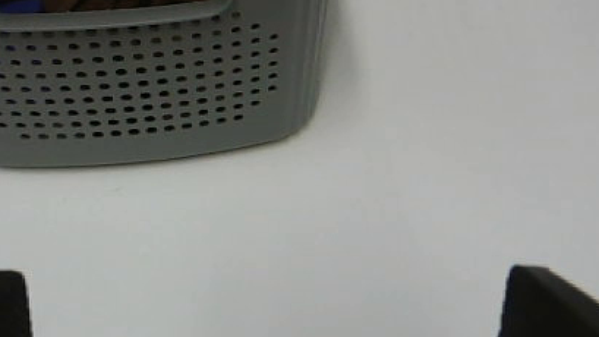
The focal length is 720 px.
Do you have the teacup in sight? No
my fingertips and the grey perforated basket near (129,31): how far apart? Use inches. Just the number. Don't guess: give "n/a" if it isn't shown. 10.0
